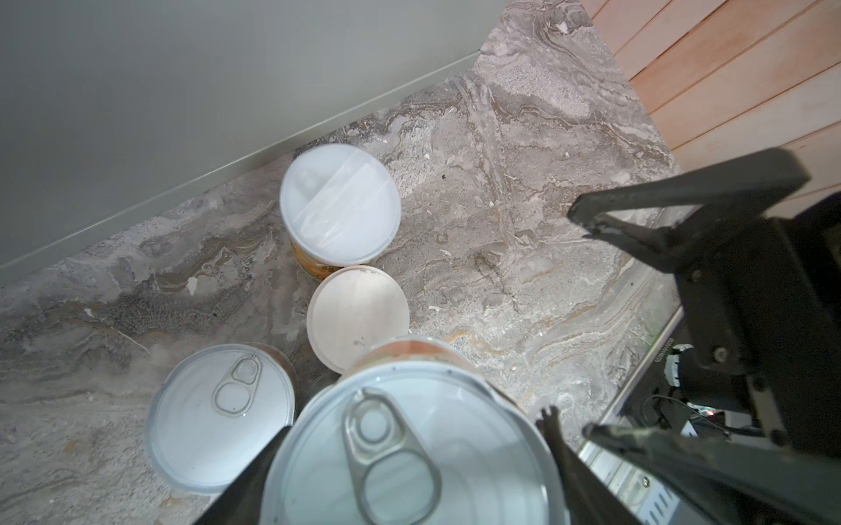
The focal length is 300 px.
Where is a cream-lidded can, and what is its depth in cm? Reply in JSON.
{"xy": [340, 197], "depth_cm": 18.5}
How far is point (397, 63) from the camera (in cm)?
25.8
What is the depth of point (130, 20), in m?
0.120
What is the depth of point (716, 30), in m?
0.419
